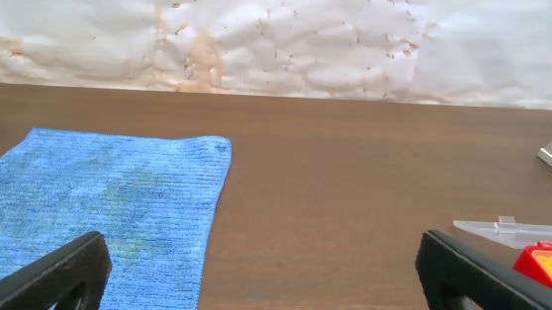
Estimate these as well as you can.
Does the cloth seen at 84,200 appear somewhere other than left of the photo's centre? -> no
If this photo were printed as a transparency, would the tip box seen at 549,261 appear on the left or right when viewed face-down? -> left
